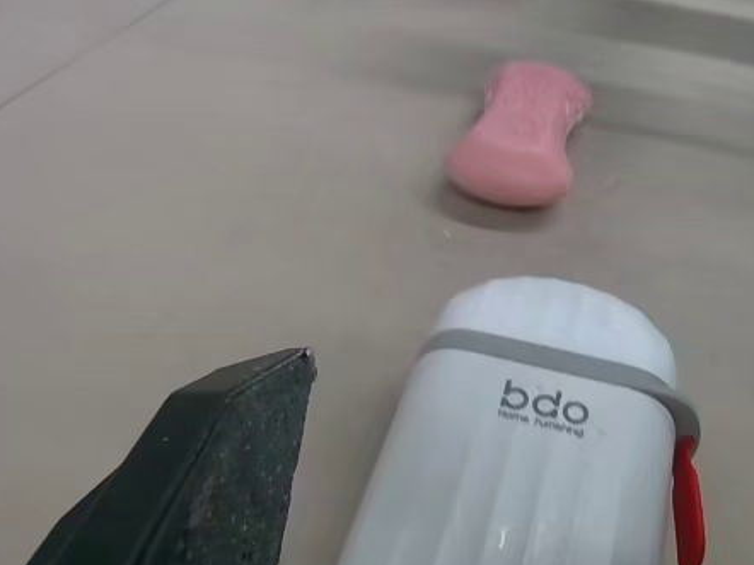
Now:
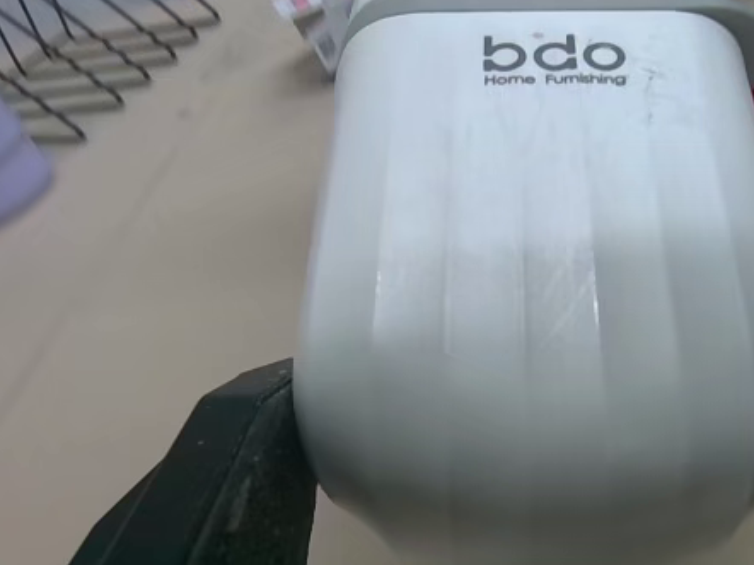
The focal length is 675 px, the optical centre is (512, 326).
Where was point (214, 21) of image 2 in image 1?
out of view
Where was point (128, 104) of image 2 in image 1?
out of view
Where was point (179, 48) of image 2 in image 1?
out of view
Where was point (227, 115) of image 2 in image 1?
out of view
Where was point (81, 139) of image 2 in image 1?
out of view
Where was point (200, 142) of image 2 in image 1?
out of view
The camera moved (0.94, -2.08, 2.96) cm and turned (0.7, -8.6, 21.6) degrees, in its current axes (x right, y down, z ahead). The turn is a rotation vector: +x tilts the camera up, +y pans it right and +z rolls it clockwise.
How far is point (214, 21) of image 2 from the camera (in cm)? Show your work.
Same point in image 1: out of view, so can't triangulate
Depth ≈ 50.9 cm
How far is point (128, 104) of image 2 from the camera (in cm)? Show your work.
Same point in image 1: out of view, so can't triangulate
Depth ≈ 43.9 cm
